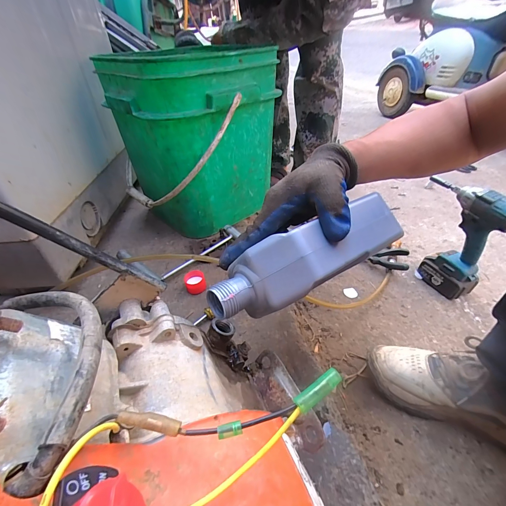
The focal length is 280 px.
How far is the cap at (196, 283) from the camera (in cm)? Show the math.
Endpoints: (195, 269), (195, 295)
True span ≈ 4.6 cm
Span in the image = 295 − 269 = 26 px
Distance from the camera = focal length × true span ÷ span in the image = 280 × 4.6 ÷ 26 = 49.5 cm
